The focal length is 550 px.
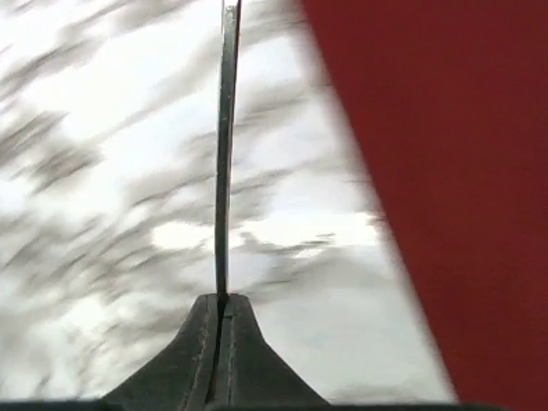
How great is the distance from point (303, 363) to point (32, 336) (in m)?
0.23

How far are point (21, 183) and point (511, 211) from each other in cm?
37.4

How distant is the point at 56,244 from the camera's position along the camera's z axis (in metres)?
0.43

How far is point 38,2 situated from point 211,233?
0.26 m

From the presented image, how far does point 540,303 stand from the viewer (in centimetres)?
29.1

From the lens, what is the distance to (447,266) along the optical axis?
0.31 metres

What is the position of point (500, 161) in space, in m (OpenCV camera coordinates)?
(0.124, -0.024, 0.306)

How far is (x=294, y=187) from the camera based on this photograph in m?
0.35

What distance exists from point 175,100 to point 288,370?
0.33 metres

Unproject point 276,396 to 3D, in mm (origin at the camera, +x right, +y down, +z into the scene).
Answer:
(0, 29, 80)

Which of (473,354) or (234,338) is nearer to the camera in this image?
(234,338)

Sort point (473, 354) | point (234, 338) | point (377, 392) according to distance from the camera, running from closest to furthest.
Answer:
point (234, 338)
point (473, 354)
point (377, 392)

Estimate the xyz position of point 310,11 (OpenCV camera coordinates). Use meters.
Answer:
(0.023, -0.124, 0.357)

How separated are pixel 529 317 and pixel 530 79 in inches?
5.06

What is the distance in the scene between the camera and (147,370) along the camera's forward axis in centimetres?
9.0

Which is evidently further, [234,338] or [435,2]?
[435,2]

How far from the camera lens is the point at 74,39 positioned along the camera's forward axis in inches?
17.32

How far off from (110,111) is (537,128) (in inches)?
11.63

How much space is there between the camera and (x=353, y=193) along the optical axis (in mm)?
339

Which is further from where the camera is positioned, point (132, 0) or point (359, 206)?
point (132, 0)

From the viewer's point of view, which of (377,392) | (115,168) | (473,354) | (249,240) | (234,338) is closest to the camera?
(234,338)

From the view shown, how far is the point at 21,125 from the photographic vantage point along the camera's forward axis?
45.6cm

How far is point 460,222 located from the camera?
1.017 ft
